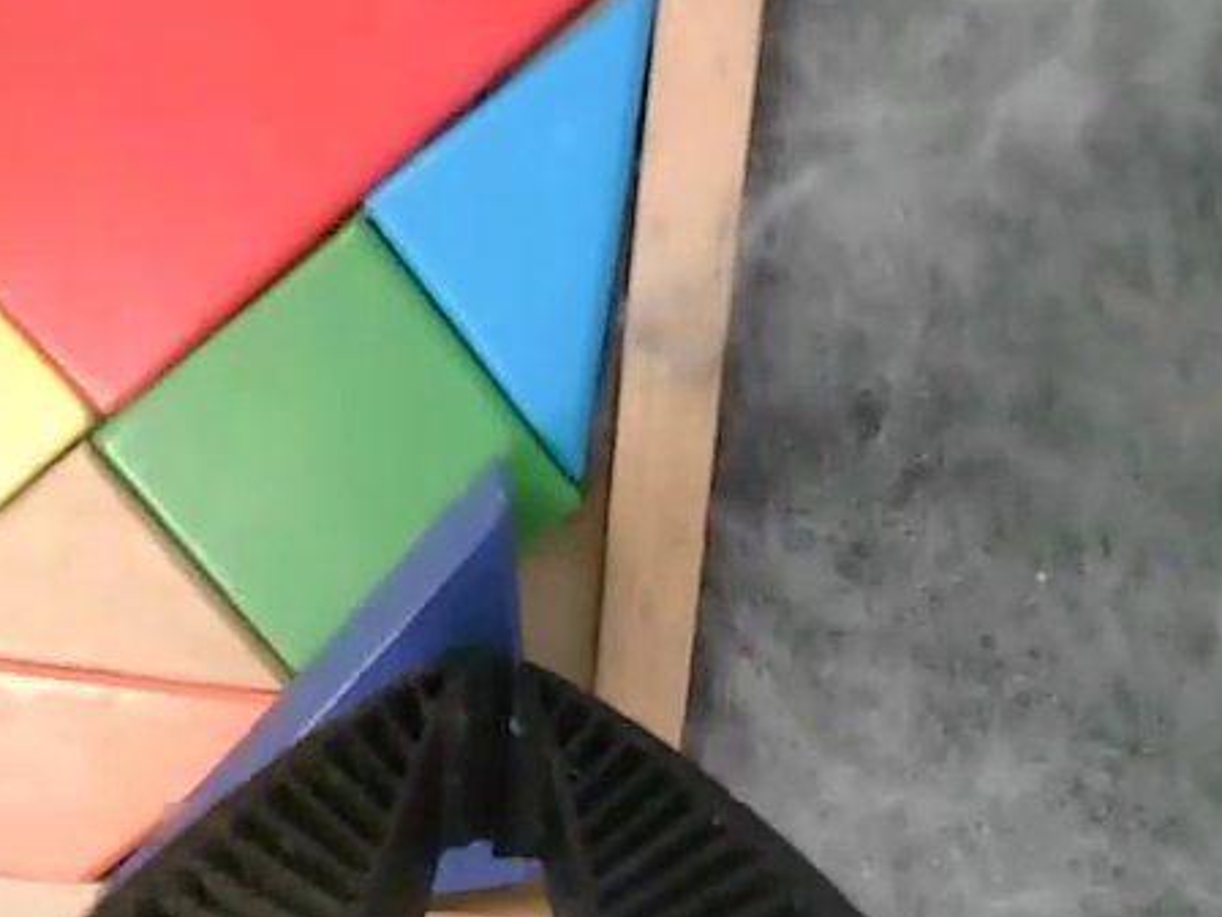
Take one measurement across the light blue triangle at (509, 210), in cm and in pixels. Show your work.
Actual size ≈ 2.4 cm
Endpoints: (375, 191), (623, 226)
Size in the image = sqrt((623 - 375)^2 + (226 - 191)^2) = 250 px
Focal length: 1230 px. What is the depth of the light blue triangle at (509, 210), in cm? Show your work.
Depth = focal length * actual size / size in the image = 1230 * 2.4 / 250 = 11.8 cm
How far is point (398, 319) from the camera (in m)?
0.121
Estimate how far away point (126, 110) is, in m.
0.118
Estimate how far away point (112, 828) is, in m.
0.136
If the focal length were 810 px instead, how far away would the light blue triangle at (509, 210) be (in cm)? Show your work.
Depth = focal length * actual size / size in the image = 810 * 2.4 / 250 = 7.8 cm
